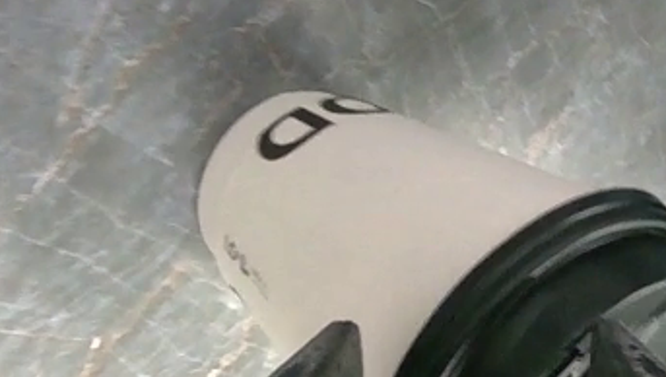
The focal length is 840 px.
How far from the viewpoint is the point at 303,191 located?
0.20 m

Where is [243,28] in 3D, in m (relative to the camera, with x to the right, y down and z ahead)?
(-0.022, -0.041, 0.227)

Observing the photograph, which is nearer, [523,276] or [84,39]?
[523,276]

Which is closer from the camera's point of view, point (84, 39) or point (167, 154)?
point (84, 39)

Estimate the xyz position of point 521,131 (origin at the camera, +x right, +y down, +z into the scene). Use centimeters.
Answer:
(7.0, -2.1, 30.7)

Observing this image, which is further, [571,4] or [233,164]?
[571,4]

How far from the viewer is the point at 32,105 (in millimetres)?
206

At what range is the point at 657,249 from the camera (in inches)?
6.44

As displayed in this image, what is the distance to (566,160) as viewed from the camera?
0.33 m

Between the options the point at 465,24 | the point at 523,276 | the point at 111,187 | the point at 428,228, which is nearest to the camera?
the point at 523,276

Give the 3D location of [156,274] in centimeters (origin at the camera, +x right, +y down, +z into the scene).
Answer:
(-4.8, 2.4, 24.4)

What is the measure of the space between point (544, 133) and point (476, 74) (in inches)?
1.99

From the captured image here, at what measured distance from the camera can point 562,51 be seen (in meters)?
0.30

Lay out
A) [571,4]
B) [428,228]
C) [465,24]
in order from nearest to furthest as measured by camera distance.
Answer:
[428,228]
[465,24]
[571,4]

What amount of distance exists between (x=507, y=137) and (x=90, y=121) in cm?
15.1

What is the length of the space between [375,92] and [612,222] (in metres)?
0.11

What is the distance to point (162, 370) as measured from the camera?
0.851 ft

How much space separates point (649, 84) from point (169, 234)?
21.3 centimetres

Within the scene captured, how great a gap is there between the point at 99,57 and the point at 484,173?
3.70 inches

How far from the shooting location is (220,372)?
273 millimetres

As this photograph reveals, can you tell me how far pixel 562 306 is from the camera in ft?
0.49

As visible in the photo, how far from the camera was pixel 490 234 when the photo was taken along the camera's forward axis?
0.16 meters

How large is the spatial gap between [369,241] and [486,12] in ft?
0.40
